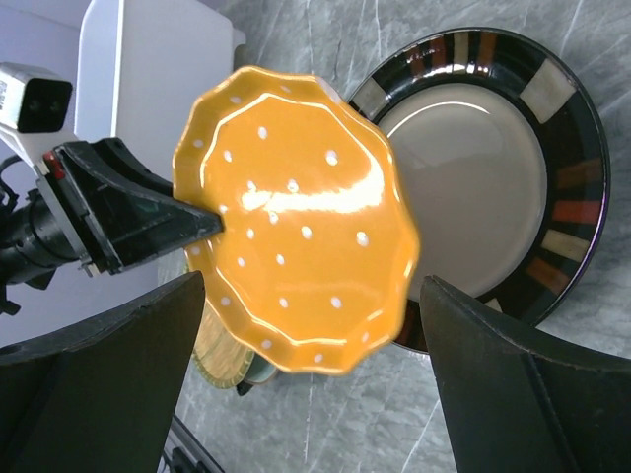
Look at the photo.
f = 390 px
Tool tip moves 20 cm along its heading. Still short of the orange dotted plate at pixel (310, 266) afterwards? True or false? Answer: false
